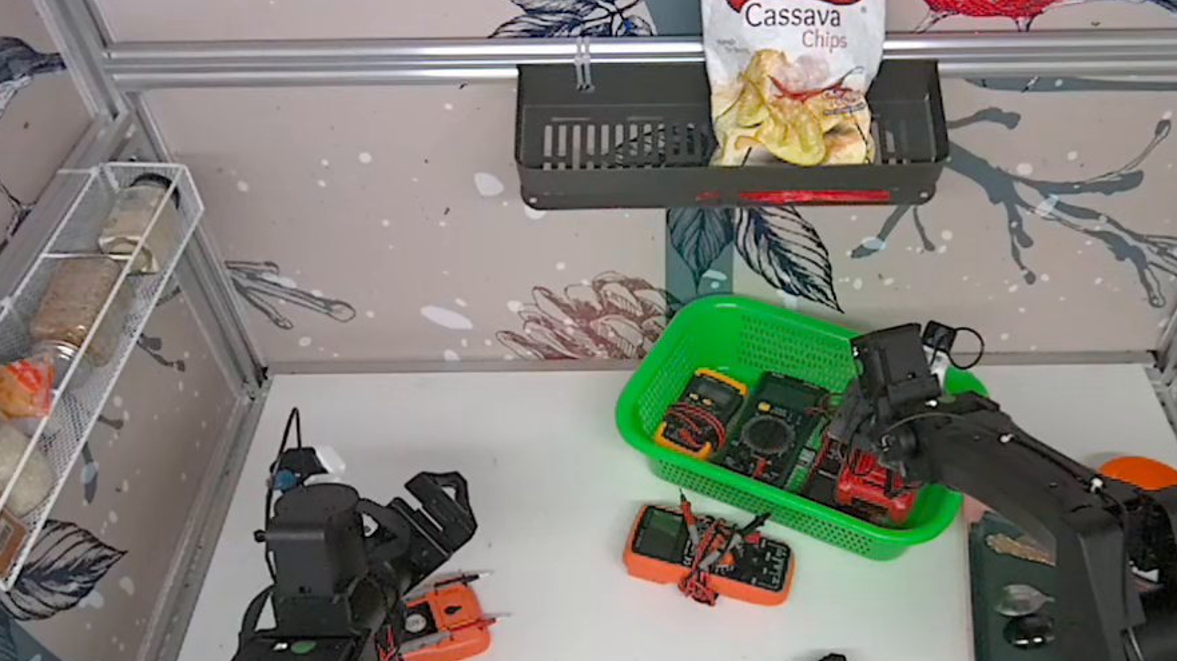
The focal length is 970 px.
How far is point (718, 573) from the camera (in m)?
0.985
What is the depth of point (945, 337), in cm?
96.0
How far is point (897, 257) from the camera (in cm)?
118.5
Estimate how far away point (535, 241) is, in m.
1.148
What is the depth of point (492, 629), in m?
0.978
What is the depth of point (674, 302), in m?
1.226
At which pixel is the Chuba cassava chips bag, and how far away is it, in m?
(796, 71), 0.851 m
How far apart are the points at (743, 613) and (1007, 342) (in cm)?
55.3
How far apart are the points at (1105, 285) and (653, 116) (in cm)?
63.5
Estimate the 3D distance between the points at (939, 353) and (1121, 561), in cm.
38.7
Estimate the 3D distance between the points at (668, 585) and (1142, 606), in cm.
50.2
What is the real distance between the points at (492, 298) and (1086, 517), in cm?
80.7
